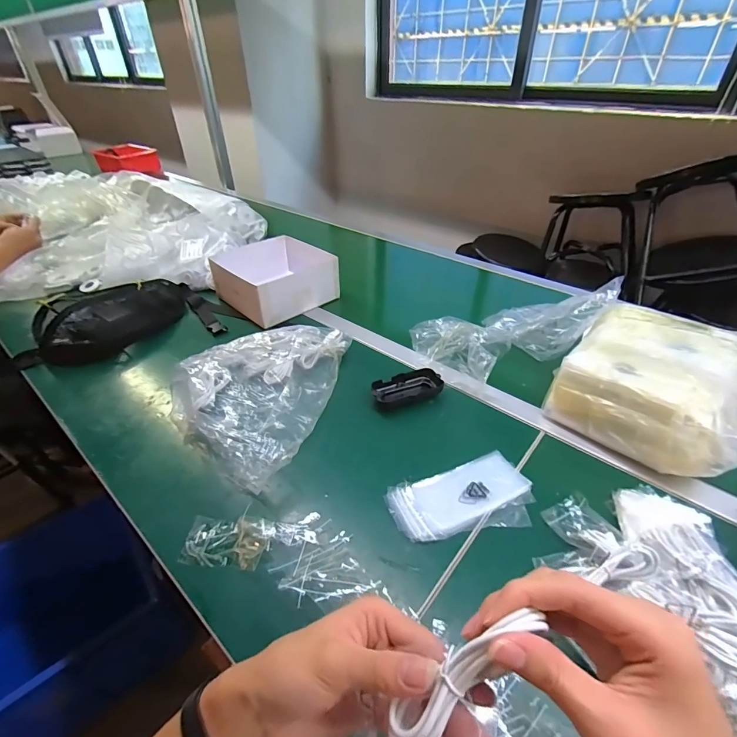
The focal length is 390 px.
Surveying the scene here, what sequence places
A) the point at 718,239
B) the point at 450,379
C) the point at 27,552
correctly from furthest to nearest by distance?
the point at 718,239, the point at 27,552, the point at 450,379

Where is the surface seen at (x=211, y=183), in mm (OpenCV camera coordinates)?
(-994, -1169, 2454)

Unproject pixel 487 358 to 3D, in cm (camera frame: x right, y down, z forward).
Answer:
(17.7, -1.4, 57.8)

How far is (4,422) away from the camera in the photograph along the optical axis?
990 mm

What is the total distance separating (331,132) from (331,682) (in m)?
2.396

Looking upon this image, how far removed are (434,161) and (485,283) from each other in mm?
726

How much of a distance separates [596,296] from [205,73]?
1.524 meters

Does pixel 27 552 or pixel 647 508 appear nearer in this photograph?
pixel 647 508

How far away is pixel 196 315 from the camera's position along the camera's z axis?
2.728 feet

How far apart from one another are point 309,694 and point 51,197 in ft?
5.006

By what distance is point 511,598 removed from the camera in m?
0.192

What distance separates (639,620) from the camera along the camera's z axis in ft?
0.562

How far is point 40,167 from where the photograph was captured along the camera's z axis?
5.434 ft

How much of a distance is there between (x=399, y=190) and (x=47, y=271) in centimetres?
183.1

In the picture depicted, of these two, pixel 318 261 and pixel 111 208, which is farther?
pixel 111 208

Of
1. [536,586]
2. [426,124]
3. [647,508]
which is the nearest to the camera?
[536,586]

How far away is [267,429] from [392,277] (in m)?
2.188

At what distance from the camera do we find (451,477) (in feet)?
1.636

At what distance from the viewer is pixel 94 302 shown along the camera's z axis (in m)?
0.736

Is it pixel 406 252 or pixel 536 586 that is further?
pixel 406 252

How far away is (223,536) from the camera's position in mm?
440

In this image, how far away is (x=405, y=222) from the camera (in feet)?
7.772

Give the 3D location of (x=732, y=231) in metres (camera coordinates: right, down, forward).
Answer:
(1.164, -0.438, 1.242)
